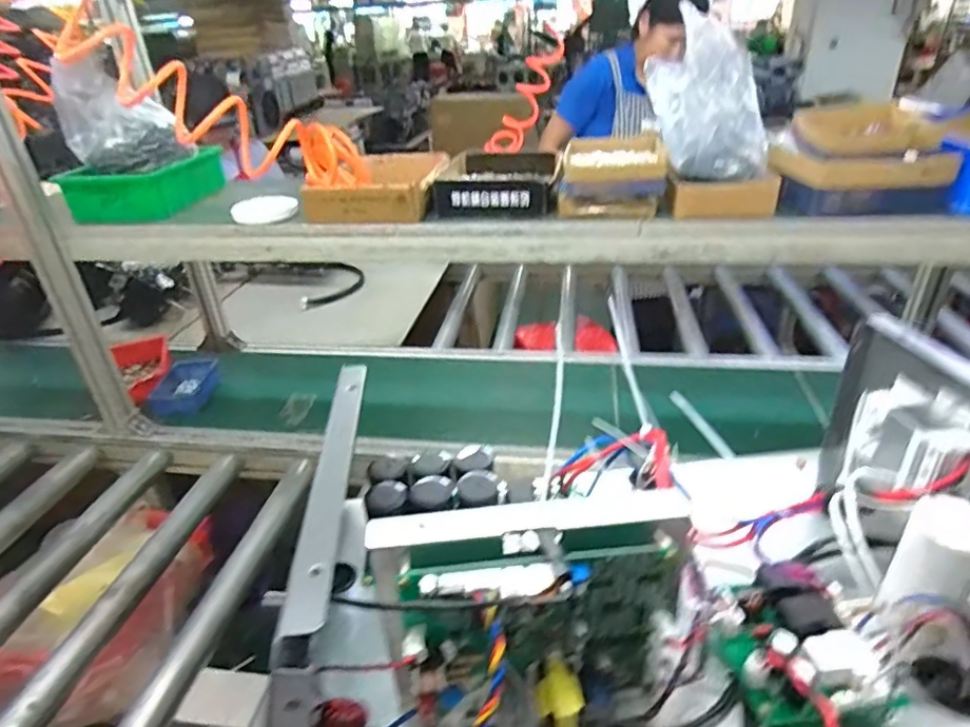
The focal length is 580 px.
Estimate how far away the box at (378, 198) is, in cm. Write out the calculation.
Edges: (301, 187), (429, 187)
Actual size ≈ 20.9 cm
Size in pixels = 429 − 301 = 128 px
Distance = focal length × actual size ÷ size in pixels = 580 × 20.9 ÷ 128 = 94.7 cm
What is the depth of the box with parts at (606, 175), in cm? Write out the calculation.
Edges: (558, 173), (667, 173)
Actual size ≈ 16.2 cm
Size in pixels = 667 − 558 = 109 px
Distance = focal length × actual size ÷ size in pixels = 580 × 16.2 ÷ 109 = 86.2 cm
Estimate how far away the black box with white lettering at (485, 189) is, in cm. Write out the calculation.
Edges: (430, 187), (551, 186)
Actual size ≈ 19.1 cm
Size in pixels = √((551 − 430)² + (187 − 186)²) = 121 px
Distance = focal length × actual size ÷ size in pixels = 580 × 19.1 ÷ 121 = 91.6 cm
